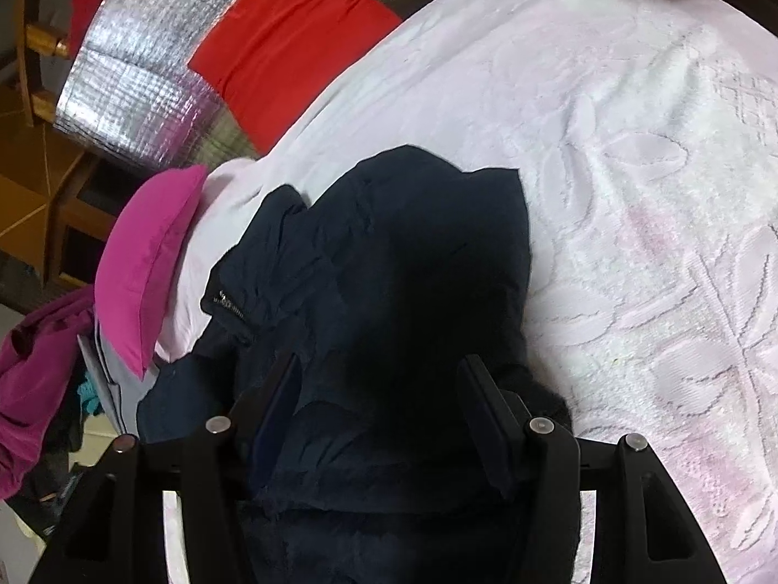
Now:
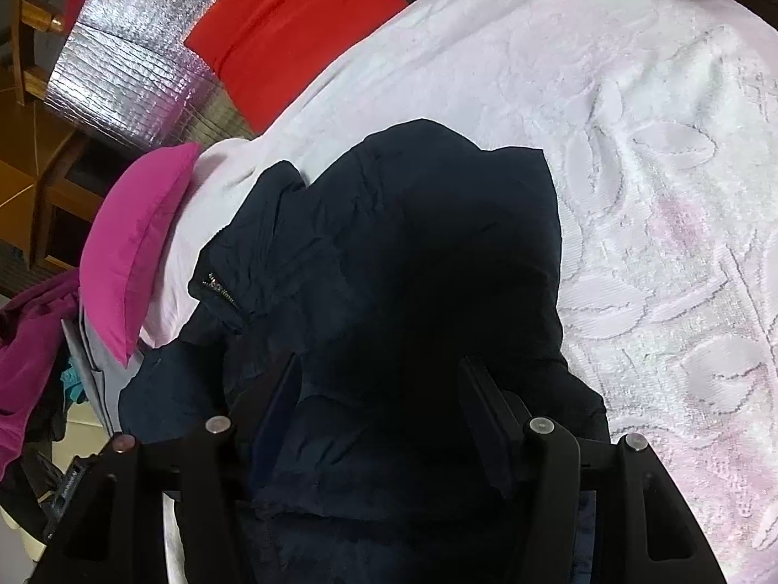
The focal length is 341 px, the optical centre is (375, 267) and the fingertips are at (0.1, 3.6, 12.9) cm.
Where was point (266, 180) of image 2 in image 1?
[270, 203]
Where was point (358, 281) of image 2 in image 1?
[353, 297]
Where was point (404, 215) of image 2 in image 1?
[390, 238]
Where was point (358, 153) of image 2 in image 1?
[350, 178]
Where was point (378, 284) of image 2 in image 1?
[369, 299]
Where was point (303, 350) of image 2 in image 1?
[306, 360]
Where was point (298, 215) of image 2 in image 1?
[300, 235]
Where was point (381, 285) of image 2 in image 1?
[371, 300]
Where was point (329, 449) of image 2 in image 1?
[328, 449]
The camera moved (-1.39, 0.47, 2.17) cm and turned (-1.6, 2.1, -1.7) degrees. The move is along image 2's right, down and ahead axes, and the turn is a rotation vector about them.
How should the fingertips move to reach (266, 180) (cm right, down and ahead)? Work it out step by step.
Same point in image 1: (270, 203)
Lens distortion: small
Without the rotation = (270, 203) rotated by (1.6, -2.1, 1.7) degrees = (258, 189)
Shift in y = 189 − 180 = 9 px, too small to triangulate
Depth ≈ 30.7 cm
Right of the camera ≈ -10.4 cm
Down from the camera ≈ -8.3 cm
From the fingertips = (right, down, depth) − fingertips = (-10.4, -8.3, 30.7) − (0.1, 3.6, 12.9) = (-10.5, -11.9, 17.8) cm
If I closed now, would that point be between the fingertips? no
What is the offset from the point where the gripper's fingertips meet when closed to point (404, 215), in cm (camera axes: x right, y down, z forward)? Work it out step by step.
Same point in image 1: (390, 238)
Lens distortion: small
Without the rotation = (390, 238) rotated by (1.6, -2.1, 1.7) degrees = (379, 229)
Shift in x = 379 − 404 = -25 px
Pixels from centre = 379 − 375 = 4 px
Depth = (focal length × move right − pixels from centre × move ahead) ÷ shift = (341 × (-1.39) − 4 × 2.17) ÷ (-25) = (-473.99 − 8.68) ÷ (-25) = -482.67 ÷ (-25) = 19.3 cm
Right of the camera = (x − centre x) × depth ÷ focal length = (404 − 375) × 19.3 ÷ 341 = 1.6 cm
Down from the camera = (y − centre y) × depth ÷ focal length = (215 − 267) × 19.3 ÷ 341 = -2.9 cm
From the fingertips = (right, down, depth) − fingertips = (1.6, -2.9, 19.3) − (0.1, 3.6, 12.9) = (1.5, -6.5, 6.4) cm
If I closed now, would that point be between the fingertips? no
